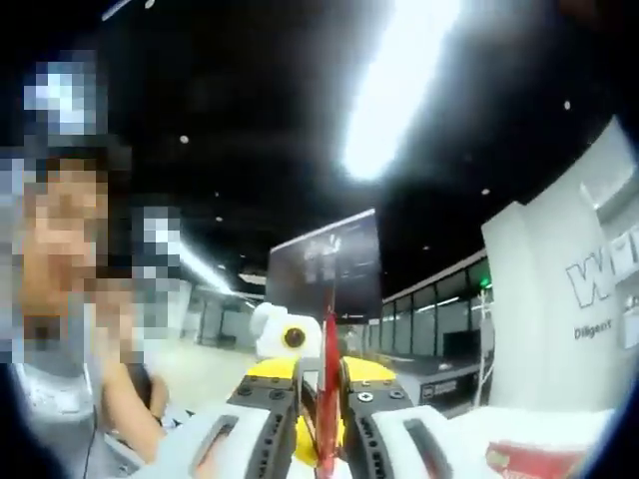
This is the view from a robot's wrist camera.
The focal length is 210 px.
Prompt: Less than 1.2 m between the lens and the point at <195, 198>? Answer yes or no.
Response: no

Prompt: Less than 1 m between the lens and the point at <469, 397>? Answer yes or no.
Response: no

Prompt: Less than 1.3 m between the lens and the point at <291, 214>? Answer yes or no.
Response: no

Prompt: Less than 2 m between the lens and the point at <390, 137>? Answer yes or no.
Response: yes

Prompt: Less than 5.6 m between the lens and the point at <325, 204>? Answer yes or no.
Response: yes

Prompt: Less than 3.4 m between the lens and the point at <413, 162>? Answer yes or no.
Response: yes

